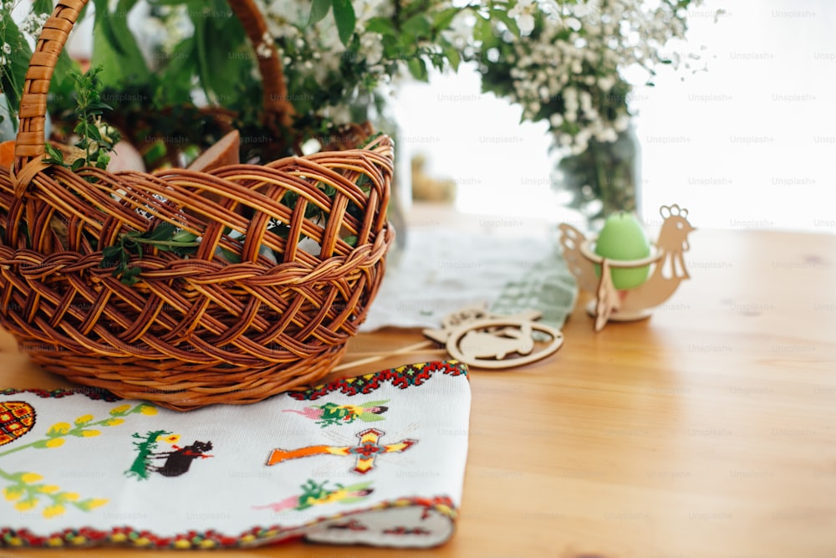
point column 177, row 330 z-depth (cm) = 68.2
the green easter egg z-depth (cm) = 84.4
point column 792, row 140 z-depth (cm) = 122.9
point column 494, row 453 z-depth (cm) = 69.9
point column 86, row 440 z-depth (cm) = 69.6
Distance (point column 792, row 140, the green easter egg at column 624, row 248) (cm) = 47.7
